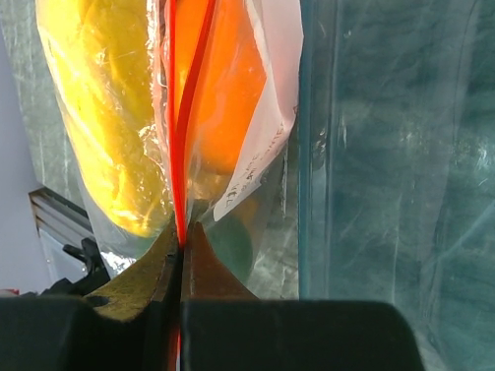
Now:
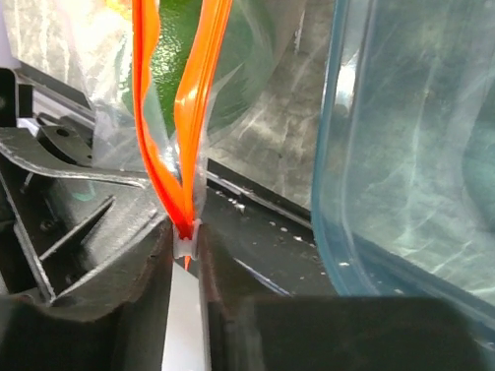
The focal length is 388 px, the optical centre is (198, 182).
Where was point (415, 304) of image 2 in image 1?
on the gripper
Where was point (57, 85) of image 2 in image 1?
[78, 210]
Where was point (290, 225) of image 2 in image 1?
hidden
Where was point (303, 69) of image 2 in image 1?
[291, 230]
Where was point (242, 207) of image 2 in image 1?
hidden
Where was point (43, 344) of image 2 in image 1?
on the gripper
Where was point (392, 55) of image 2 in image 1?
[362, 230]
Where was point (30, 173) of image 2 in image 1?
hidden
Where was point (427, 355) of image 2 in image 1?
on the gripper
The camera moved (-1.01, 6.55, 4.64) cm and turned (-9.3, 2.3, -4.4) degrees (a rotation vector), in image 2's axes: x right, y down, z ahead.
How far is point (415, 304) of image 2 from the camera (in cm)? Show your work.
Match in image 1: it moves with the camera, so can't triangulate
Depth ≈ 3.4 cm
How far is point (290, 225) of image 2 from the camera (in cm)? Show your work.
Match in image 1: hidden, so can't triangulate
Depth ≈ 30.0 cm
